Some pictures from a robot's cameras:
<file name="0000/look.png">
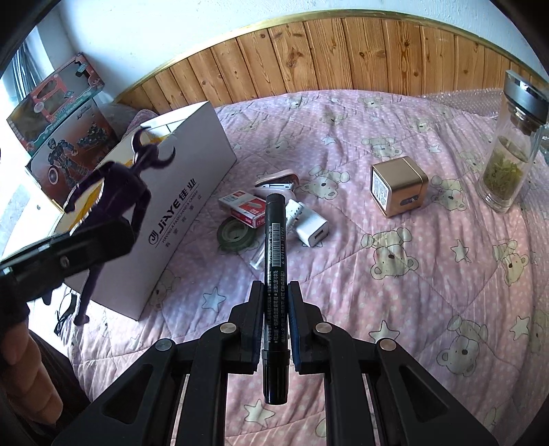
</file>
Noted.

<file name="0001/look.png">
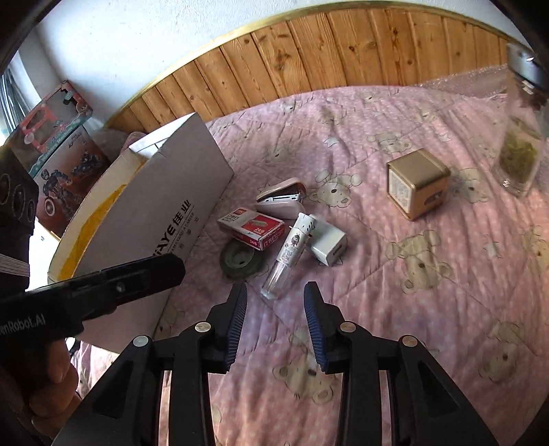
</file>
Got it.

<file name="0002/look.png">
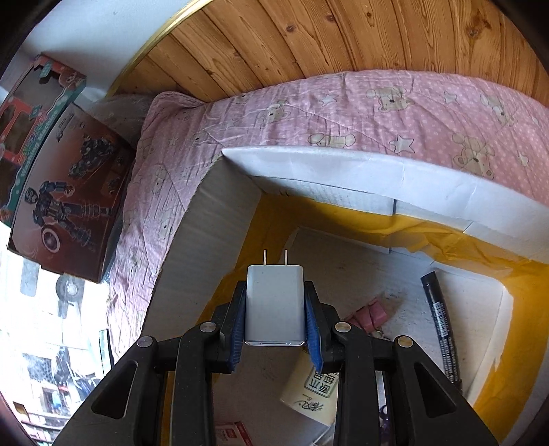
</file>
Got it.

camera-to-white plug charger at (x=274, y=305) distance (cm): 10.1
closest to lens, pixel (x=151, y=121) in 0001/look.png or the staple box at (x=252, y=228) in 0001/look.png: staple box at (x=252, y=228) in 0001/look.png
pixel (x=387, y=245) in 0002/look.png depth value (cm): 13.8
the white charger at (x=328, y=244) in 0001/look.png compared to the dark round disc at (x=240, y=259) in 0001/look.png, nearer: white charger
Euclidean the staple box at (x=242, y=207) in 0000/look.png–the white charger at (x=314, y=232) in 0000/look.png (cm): 8.8
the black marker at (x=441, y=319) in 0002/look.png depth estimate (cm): 11.2
